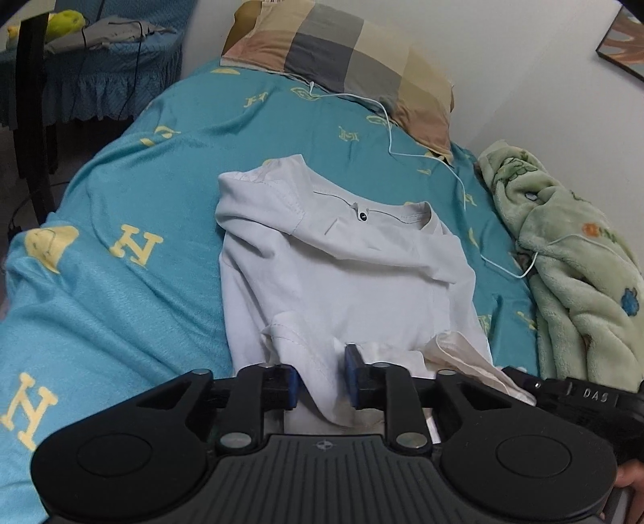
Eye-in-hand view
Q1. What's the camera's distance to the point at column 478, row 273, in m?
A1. 0.438 m

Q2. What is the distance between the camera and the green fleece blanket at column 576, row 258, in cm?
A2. 40.0 cm

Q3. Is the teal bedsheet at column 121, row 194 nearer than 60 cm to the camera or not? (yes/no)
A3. yes

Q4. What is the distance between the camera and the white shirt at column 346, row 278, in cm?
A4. 23.8 cm

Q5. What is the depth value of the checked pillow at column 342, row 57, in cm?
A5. 66.5 cm

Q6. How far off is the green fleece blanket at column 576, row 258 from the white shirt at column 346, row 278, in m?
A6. 0.468 m

